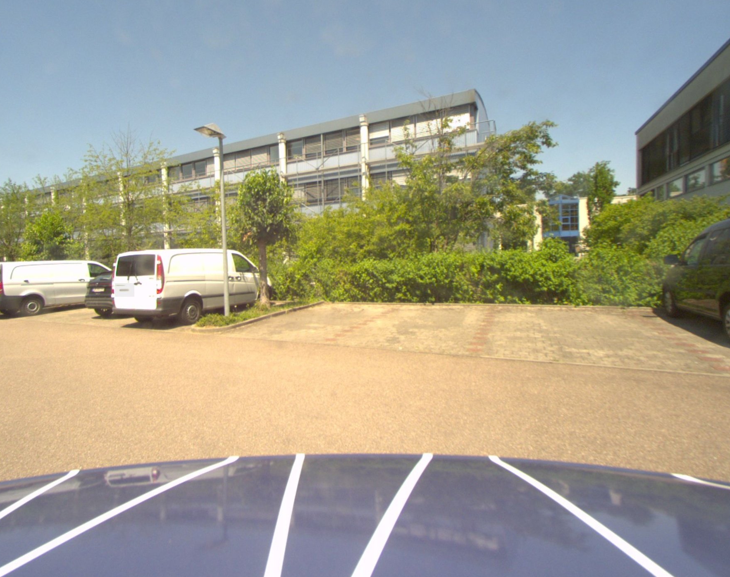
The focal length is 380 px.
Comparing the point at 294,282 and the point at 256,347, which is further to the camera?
the point at 294,282

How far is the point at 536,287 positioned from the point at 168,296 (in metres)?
8.77

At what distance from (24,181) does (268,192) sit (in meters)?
29.1

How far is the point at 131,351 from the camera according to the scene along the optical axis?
267 inches

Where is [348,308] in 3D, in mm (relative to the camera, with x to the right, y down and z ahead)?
(-646, 613, 11763)

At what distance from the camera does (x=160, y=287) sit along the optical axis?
7720 millimetres

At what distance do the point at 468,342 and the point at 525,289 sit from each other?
3817 mm

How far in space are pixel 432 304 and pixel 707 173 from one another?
17117mm

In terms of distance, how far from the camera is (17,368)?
5.71m

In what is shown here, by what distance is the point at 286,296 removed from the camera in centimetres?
1299

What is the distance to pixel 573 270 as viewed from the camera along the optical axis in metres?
10.1

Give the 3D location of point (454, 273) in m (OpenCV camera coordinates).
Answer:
(2.24, -0.42, 10.68)

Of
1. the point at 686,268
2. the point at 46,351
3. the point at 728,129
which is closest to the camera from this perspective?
the point at 46,351

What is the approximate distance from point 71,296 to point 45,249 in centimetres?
281

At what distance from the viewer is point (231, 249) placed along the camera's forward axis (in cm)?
1645

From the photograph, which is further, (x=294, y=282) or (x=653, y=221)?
(x=653, y=221)

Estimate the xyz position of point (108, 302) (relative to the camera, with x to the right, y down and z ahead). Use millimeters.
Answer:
(-6183, 364, 8109)

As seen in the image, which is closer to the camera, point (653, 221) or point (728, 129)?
point (653, 221)

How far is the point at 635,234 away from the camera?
52.6 feet

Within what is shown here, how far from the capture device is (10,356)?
6458 millimetres

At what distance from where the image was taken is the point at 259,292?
9782mm

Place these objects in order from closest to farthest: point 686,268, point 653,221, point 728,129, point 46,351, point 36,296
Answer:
point 46,351 < point 686,268 < point 36,296 < point 653,221 < point 728,129

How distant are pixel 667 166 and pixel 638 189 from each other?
5.33 m
